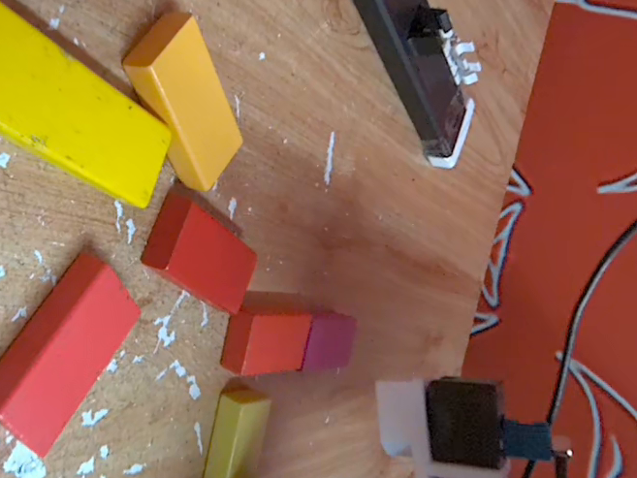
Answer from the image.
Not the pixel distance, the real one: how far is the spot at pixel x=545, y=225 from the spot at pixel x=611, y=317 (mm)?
roughly 103 millimeters
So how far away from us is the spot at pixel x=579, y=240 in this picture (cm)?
I'd estimate 76.7 centimeters.
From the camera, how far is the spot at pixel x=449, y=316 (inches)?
25.0 inches from the camera.
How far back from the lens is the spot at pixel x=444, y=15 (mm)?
The camera is 396 millimeters from the spot at pixel x=444, y=15.
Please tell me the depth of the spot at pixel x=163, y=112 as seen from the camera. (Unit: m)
Looks like 0.230 meters.
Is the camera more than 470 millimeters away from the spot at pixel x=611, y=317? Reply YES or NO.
YES.
